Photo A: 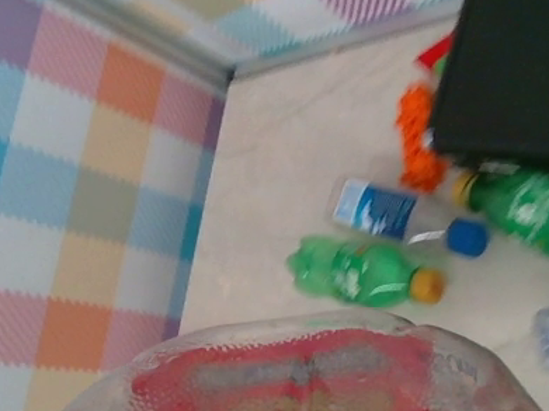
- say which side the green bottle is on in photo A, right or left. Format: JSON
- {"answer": "right"}
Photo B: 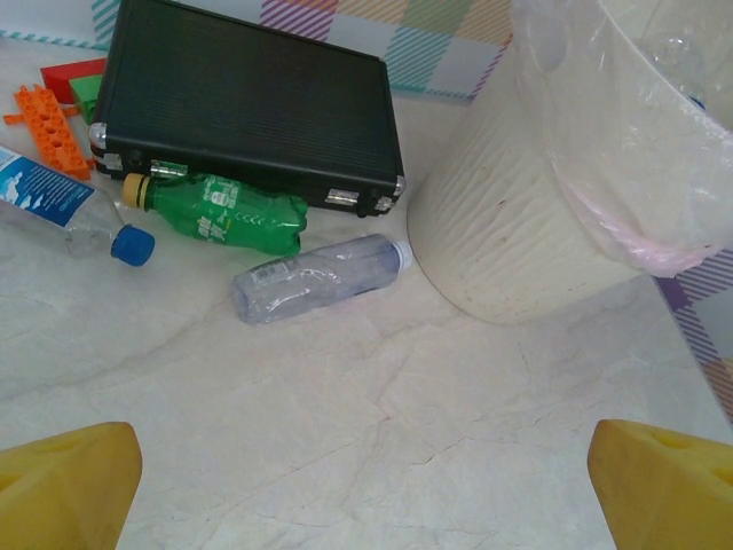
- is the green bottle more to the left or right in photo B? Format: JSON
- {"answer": "left"}
